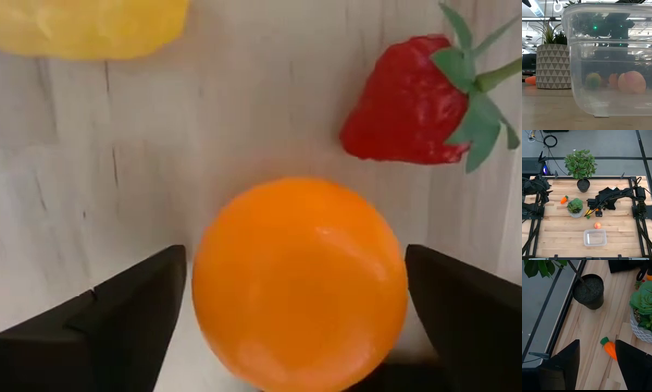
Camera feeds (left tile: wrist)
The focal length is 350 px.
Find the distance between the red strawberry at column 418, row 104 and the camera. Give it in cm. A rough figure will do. 8 centimetres
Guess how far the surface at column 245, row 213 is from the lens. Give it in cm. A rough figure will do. 9 centimetres
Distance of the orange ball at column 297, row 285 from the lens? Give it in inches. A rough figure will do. 3 inches
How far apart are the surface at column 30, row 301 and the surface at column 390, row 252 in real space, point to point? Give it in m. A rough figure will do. 0.11 metres
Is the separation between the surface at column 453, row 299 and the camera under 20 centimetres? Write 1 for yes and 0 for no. 1
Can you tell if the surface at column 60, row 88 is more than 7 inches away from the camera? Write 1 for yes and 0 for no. 0
